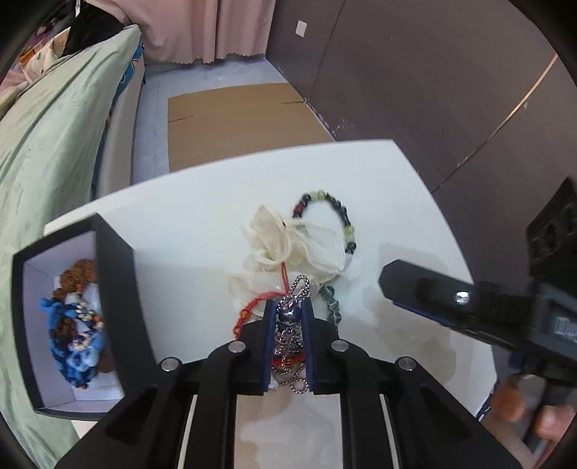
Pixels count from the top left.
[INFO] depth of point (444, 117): 16 inches.
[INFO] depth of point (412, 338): 6 inches.
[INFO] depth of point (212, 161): 29 inches.
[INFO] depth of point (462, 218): 19 inches.
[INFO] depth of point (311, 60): 31 inches.
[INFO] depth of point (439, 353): 6 inches.
